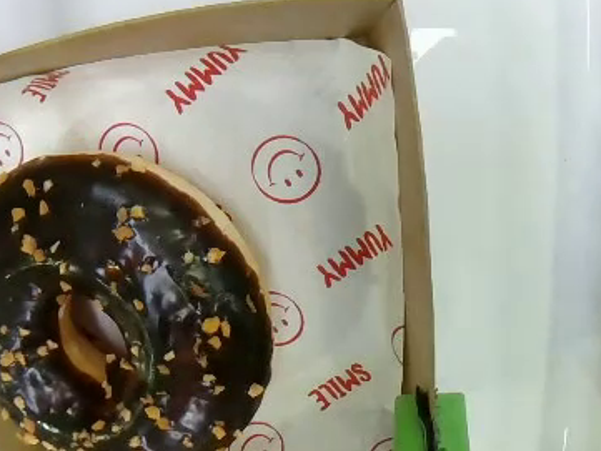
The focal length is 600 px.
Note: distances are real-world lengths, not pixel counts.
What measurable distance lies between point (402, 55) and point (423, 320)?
0.059 metres

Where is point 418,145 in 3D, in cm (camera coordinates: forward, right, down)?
(12.0, 2.4, -1.6)

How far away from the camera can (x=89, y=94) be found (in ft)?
0.480

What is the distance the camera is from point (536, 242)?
0.145 meters

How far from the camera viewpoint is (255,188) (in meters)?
0.148

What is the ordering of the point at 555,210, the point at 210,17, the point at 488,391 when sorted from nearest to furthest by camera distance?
the point at 210,17 → the point at 555,210 → the point at 488,391

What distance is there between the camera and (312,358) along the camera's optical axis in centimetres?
16.1

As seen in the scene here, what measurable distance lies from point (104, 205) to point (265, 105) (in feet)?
0.144

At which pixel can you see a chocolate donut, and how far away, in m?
(114,317), 0.135 m

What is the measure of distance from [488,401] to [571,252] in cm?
5.1

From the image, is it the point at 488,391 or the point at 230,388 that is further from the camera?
the point at 488,391

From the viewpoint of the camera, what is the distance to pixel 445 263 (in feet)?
0.491

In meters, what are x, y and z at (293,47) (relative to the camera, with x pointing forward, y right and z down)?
(0.135, -0.002, -0.041)

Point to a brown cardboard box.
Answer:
(403, 182)

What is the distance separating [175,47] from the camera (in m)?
0.136

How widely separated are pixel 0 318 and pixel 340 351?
0.294 ft

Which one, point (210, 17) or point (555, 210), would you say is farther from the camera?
point (555, 210)

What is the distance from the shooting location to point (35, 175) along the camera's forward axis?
13.2 centimetres

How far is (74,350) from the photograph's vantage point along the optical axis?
0.146 m
